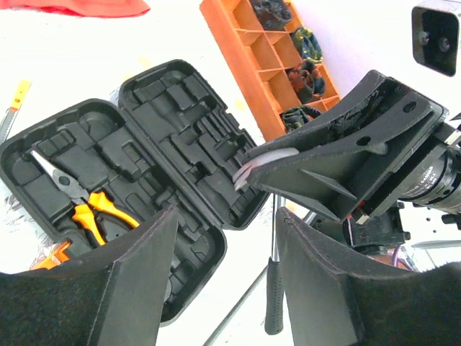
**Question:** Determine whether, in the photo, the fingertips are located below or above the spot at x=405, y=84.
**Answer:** below

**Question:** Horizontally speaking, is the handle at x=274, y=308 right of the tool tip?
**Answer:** yes

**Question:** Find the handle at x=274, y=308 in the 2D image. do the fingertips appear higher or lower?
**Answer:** higher

